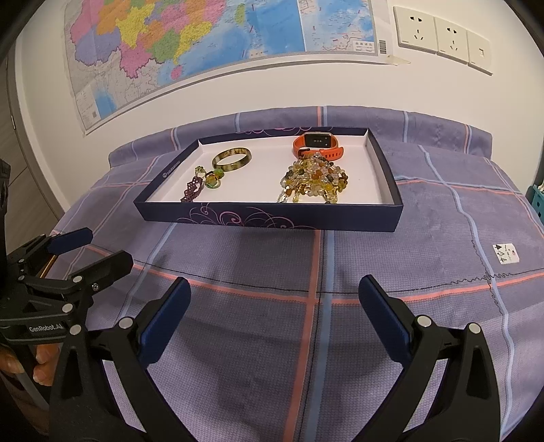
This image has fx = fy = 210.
> How much distance lies between the shallow dark box at 272,218 and the orange watch at 318,143, point to point?
1. 17.4 centimeters
2. 11.3 centimeters
3. 4.7 centimeters
4. 7.3 centimeters
1
> The shallow dark box at 272,218 and the orange watch at 318,143: which of them is farther from the lens?
1. the shallow dark box
2. the orange watch
2
> please estimate depth for the surface at 203,145
1. 18.9 centimeters
2. 35.6 centimeters
2
